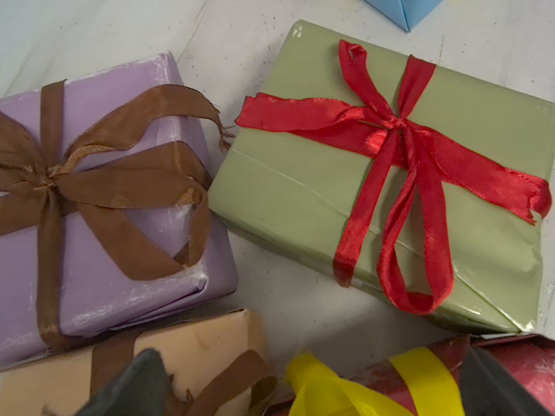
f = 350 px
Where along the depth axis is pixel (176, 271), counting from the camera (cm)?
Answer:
Looks like 17.1 centimeters.
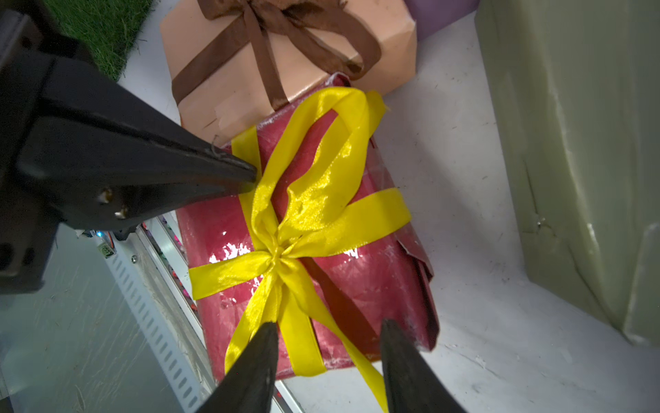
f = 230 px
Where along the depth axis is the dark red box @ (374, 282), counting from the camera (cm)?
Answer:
Looks like 10.9 centimeters.
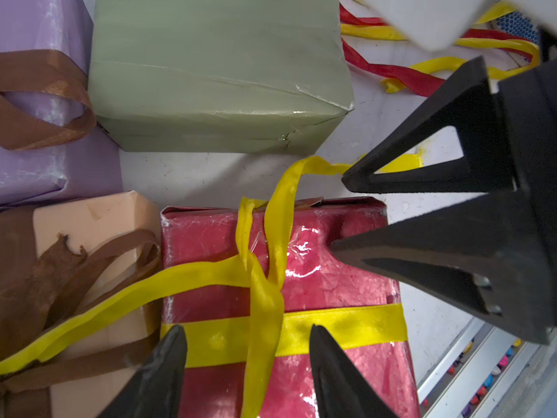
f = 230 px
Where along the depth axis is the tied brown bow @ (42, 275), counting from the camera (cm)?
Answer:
Looks like 10.9 centimeters.
